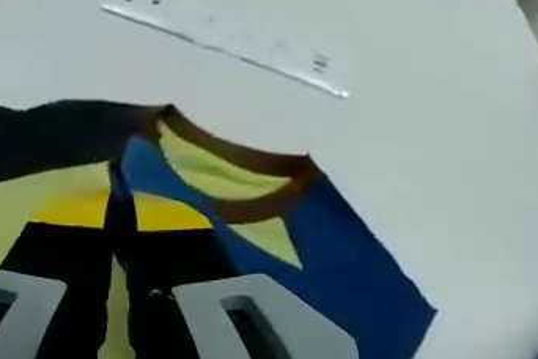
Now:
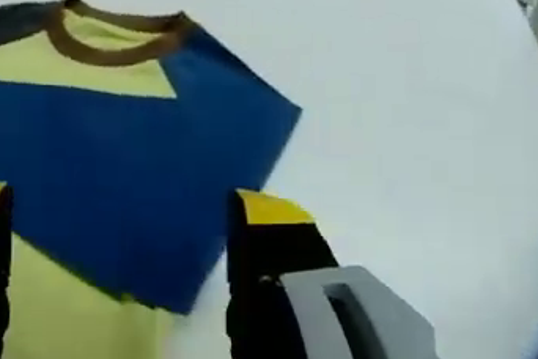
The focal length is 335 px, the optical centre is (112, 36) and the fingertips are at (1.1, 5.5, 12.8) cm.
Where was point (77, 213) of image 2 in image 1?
out of view
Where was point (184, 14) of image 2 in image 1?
[310, 158]
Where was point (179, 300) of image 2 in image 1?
out of view
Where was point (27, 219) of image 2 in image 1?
out of view
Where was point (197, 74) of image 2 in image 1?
[322, 238]
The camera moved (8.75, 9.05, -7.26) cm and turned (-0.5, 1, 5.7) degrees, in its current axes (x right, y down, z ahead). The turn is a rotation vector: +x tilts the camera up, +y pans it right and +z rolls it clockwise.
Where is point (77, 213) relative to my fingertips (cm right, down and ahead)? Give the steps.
In image 1: out of view, so can't triangulate
Depth by eye ≈ 17.5 cm
Right of the camera ≈ -2.0 cm
Down from the camera ≈ 10.3 cm
Offset = (right, down, depth) − fingertips = (-2.0, 10.3, 17.5) − (1.1, 5.5, 12.8) = (-3.1, 4.8, 4.7) cm
Between the fingers? no
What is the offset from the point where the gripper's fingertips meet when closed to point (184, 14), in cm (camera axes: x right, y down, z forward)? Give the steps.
In image 1: (310, 158)
Lens distortion: too large to triangulate
Depth by eye ≈ 28.4 cm
Right of the camera = (x − centre x) × depth ÷ focal length = (184 − 112) × 28.4 ÷ 335 = 6.1 cm
Down from the camera = (y − centre y) × depth ÷ focal length = (14 − 36) × 28.4 ÷ 335 = -1.9 cm
Offset = (right, down, depth) − fingertips = (6.1, -1.9, 28.4) − (1.1, 5.5, 12.8) = (5.0, -7.4, 15.6) cm
Between the fingers? no
